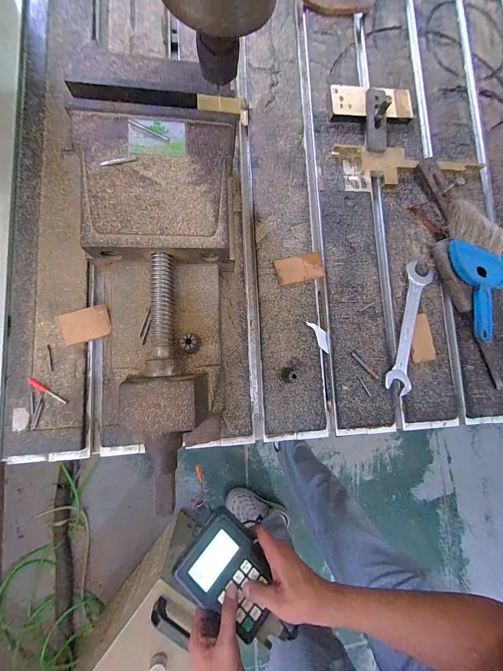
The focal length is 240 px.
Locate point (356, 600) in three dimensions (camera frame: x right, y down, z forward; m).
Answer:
(0.139, 0.351, 0.316)

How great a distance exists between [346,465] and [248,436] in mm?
997

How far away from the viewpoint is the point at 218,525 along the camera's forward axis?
371 mm

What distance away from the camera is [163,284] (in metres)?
0.22

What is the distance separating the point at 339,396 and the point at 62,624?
138.5cm

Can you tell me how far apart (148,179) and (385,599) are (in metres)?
0.57

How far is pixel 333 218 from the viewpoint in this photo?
1.154 ft

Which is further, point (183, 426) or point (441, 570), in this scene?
point (441, 570)

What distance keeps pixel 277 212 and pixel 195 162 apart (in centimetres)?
15.0

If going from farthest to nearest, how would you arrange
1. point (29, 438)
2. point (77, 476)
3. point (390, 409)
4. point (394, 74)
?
point (77, 476) > point (394, 74) > point (390, 409) > point (29, 438)

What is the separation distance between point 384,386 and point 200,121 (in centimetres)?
37.4

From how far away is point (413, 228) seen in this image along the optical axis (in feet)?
1.20

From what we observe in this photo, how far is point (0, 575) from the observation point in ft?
2.90

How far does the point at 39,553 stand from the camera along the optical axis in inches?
36.41

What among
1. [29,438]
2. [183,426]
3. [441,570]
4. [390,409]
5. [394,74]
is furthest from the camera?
[441,570]

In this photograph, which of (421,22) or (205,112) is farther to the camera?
(421,22)

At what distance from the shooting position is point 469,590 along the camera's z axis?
42.79 inches

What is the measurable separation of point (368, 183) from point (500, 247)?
0.22m

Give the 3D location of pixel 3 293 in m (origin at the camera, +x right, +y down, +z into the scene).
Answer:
(-0.304, -0.052, 0.293)

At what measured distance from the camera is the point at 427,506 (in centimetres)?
109.3

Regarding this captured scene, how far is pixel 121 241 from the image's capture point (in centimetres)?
20.8

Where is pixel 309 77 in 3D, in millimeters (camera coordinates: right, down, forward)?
(92, -406, 375)

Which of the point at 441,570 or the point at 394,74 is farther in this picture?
the point at 441,570
